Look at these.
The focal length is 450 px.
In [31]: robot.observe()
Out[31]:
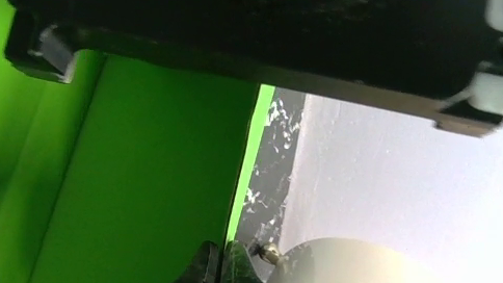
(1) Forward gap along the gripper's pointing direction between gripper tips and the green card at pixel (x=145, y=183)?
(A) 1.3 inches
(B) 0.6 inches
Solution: (A) 1.3 inches
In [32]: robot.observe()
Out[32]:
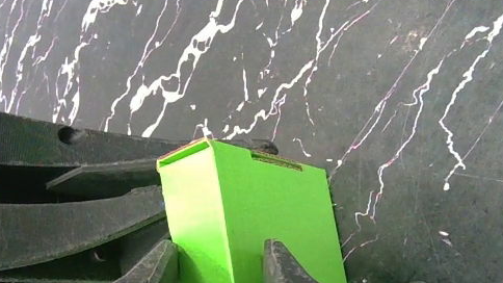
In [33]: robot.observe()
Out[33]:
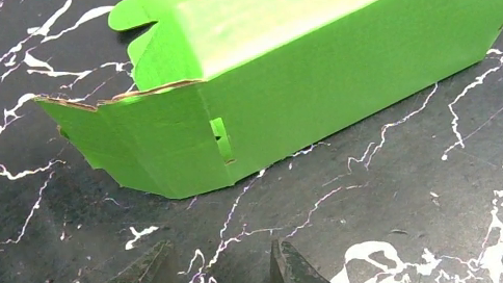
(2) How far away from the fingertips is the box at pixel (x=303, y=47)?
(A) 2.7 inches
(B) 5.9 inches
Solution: (A) 2.7 inches
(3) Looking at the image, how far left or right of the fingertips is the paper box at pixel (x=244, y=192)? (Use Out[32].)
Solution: right by 0.3 inches
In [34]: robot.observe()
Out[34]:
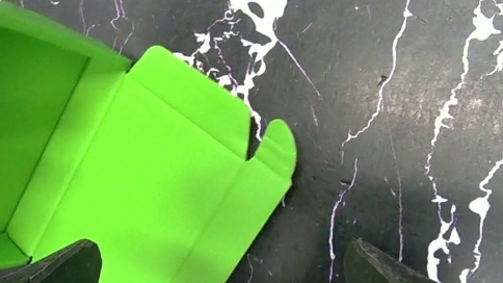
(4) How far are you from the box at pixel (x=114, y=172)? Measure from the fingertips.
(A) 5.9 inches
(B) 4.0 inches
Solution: (B) 4.0 inches
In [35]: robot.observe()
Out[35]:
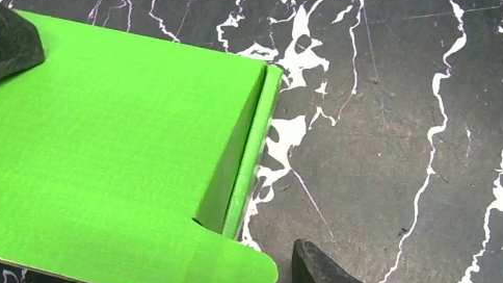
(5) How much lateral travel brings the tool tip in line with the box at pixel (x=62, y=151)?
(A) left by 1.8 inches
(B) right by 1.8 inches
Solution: (A) left by 1.8 inches
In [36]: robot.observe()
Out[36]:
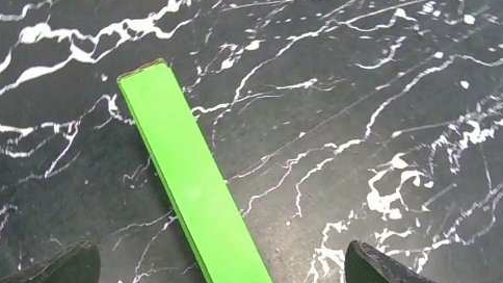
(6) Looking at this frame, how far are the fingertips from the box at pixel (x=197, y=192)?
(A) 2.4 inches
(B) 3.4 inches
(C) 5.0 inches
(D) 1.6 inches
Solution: (A) 2.4 inches
